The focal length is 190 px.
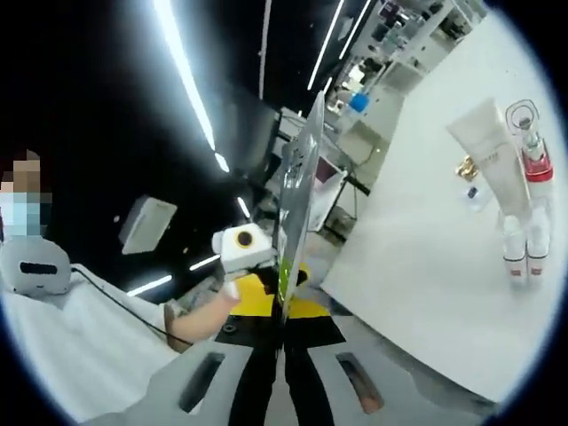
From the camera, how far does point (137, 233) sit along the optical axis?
2.138m

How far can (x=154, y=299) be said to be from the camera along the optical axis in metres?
3.669

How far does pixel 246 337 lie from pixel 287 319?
2.4 cm

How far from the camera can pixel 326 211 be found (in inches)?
26.24

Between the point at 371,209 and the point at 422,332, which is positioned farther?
the point at 371,209

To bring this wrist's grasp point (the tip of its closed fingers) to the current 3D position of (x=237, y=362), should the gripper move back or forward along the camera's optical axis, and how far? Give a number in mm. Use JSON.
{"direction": "back", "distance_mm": 77}

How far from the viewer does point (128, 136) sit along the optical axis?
1478 mm

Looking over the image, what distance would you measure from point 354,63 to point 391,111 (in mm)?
2506

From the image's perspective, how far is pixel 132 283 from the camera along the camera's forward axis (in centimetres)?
287.3

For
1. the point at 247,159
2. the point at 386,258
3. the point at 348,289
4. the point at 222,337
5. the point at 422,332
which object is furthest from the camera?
the point at 247,159

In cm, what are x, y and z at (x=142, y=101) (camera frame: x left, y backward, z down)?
(151.0, -135.1, -122.9)

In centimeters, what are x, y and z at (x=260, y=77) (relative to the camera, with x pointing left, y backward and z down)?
(39.6, -290.5, -262.1)

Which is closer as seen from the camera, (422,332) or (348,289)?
(422,332)

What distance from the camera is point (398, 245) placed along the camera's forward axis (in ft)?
1.198

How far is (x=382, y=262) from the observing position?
1.259ft

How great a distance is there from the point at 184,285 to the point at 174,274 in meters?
0.730

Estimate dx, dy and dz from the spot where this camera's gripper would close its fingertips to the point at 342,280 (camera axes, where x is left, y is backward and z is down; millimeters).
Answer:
(-168, -383, 141)

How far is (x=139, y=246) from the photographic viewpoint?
7.670ft

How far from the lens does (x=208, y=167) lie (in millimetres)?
3329

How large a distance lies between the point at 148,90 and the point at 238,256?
2219 mm

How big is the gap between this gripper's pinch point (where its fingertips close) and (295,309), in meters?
0.038

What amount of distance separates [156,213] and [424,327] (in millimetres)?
3053

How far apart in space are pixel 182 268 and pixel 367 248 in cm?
511.3

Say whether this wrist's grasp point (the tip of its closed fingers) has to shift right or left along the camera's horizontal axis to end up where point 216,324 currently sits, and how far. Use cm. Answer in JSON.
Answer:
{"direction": "left", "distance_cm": 13.2}

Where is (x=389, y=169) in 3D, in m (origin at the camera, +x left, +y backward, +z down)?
(-0.420, -0.633, -0.176)

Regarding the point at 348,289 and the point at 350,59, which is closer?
the point at 348,289

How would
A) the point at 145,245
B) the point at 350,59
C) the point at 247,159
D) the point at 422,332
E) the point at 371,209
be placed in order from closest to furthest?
the point at 422,332 < the point at 371,209 < the point at 247,159 < the point at 145,245 < the point at 350,59
